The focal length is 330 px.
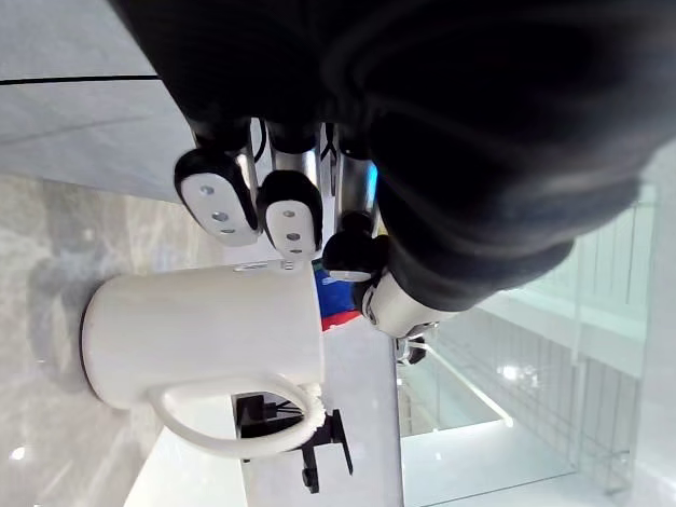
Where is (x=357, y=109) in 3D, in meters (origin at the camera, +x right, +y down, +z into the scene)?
(0.004, -0.028, 0.065)

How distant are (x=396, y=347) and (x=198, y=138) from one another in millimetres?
610

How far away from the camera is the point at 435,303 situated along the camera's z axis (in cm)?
8.6

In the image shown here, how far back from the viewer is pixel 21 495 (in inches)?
3.33

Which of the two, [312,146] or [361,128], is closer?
[361,128]

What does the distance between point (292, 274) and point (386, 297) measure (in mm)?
60

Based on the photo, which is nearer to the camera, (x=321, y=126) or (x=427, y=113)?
(x=427, y=113)

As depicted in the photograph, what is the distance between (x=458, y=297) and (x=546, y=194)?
1.25 inches

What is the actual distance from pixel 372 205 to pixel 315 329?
63 mm

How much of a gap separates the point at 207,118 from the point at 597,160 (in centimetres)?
7.5

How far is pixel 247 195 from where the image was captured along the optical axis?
0.325 feet

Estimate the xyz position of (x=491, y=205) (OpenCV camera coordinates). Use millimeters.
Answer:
(26, -8, 55)

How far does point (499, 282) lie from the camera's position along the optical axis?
0.067m

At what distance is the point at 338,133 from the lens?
93 mm

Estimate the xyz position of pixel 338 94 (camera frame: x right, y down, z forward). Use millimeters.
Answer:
(0, -31, 65)

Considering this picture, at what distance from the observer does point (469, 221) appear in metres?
0.058

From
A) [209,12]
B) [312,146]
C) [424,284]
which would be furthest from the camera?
[312,146]

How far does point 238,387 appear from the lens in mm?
141

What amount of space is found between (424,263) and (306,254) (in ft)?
0.193

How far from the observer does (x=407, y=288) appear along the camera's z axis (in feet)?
0.293

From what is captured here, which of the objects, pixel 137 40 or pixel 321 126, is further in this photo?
pixel 321 126

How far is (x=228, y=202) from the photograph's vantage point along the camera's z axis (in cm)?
9.5

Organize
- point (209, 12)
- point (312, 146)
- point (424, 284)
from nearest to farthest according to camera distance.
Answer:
point (209, 12) → point (424, 284) → point (312, 146)
